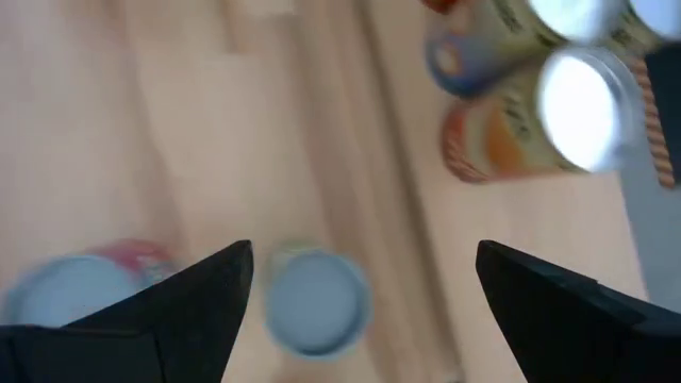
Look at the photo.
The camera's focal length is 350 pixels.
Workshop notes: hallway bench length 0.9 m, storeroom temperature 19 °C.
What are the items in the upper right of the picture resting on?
They are resting on a light wooden surface.
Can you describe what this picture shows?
A blurry view past two black gripper fingers shows several cans with colourful labels and pale ends on a light wooden surface.
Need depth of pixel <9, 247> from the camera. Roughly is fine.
about 229 mm
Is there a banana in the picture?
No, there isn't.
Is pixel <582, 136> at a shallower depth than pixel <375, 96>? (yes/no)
yes
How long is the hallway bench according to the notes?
The hallway bench is 0.9 m long.
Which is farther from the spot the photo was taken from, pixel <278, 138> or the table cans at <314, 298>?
pixel <278, 138>
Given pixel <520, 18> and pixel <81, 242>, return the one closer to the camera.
pixel <520, 18>
